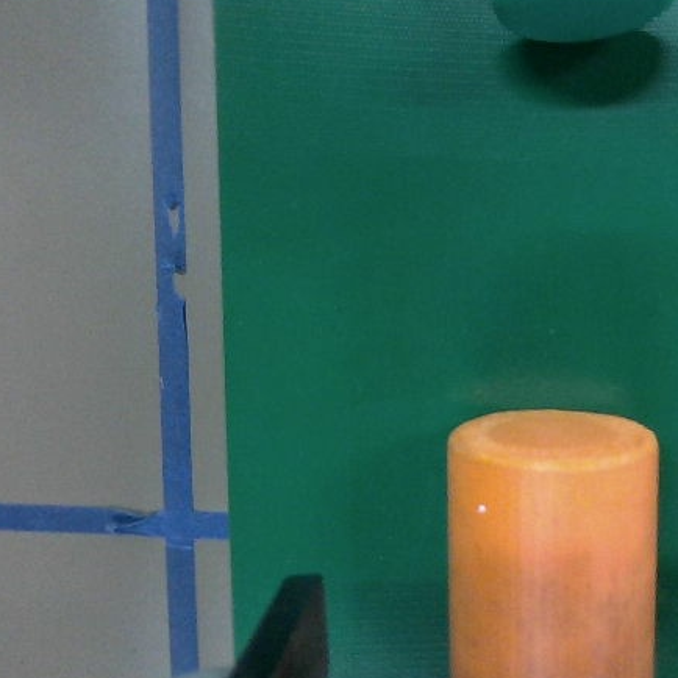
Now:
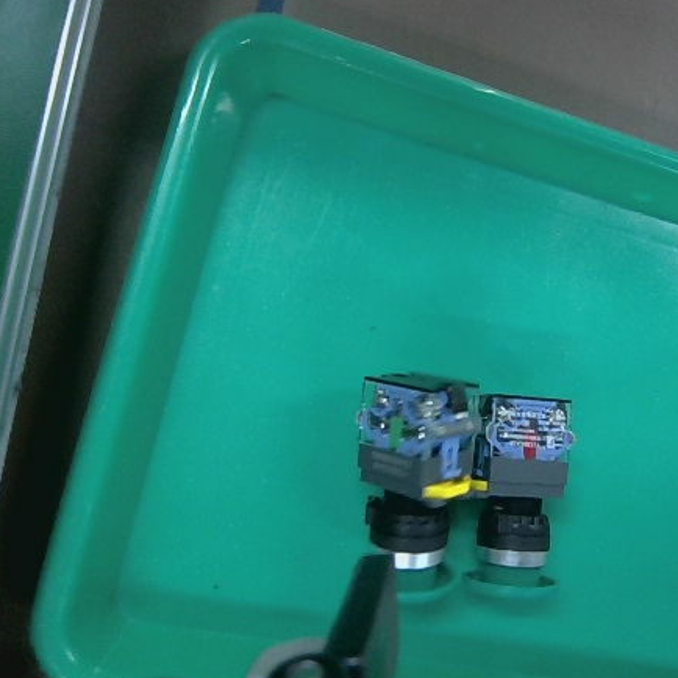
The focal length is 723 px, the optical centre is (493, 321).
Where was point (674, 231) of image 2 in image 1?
out of view
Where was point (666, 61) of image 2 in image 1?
out of view
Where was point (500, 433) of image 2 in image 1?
out of view
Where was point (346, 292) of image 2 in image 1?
out of view
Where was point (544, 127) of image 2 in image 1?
out of view
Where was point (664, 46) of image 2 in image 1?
out of view
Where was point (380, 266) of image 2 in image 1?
out of view
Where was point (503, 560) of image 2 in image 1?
out of view
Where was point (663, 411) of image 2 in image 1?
out of view
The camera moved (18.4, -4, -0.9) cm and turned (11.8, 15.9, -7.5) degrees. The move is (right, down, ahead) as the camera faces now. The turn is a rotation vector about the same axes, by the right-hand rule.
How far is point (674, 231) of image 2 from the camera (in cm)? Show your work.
Same point in image 1: out of view, so can't triangulate
Estimated depth ~ 33.6 cm
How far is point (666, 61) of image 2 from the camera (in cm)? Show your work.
Same point in image 1: out of view, so can't triangulate
Estimated depth ~ 34.3 cm
